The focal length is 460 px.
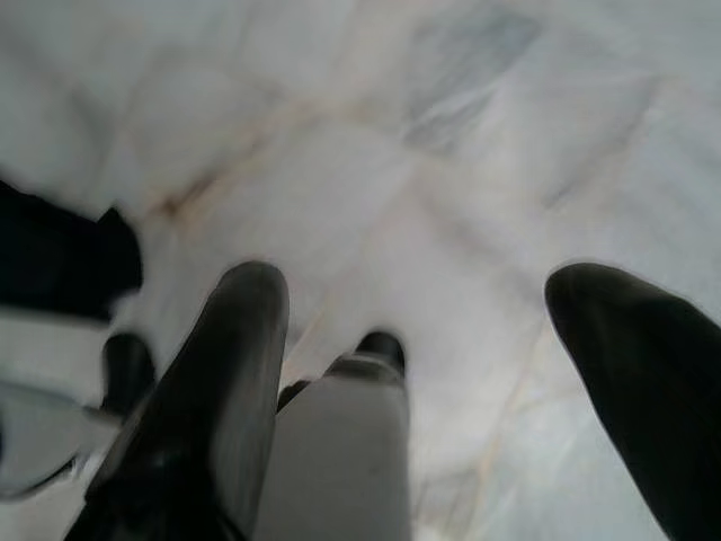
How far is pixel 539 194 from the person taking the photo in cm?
60.9

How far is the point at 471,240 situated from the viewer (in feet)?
2.00

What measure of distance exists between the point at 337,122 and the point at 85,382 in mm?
507

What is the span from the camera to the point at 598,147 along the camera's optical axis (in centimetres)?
60.8

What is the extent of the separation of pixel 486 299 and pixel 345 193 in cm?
23.6

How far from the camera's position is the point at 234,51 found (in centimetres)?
66.1

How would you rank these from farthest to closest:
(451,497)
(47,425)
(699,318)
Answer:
1. (451,497)
2. (47,425)
3. (699,318)

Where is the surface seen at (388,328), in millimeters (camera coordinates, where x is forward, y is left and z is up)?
(611, -33, -82)

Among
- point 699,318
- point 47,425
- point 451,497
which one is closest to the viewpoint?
point 699,318

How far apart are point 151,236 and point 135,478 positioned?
0.64 m

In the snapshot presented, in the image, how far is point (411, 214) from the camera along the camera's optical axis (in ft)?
2.03

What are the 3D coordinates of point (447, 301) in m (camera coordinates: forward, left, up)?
(0.608, -0.112, -0.046)

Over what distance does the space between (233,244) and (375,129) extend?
251 millimetres

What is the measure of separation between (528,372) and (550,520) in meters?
0.19

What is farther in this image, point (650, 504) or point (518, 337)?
point (518, 337)

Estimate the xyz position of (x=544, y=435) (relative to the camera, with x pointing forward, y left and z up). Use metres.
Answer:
(0.589, -0.233, -0.217)

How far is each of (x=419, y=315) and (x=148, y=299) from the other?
376mm

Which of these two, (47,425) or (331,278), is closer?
(47,425)

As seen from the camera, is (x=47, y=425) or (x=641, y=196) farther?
(x=641, y=196)

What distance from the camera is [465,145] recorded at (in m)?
0.62

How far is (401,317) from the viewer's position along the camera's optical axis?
61.1cm

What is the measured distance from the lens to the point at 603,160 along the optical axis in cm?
60.6

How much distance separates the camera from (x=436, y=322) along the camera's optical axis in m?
0.61
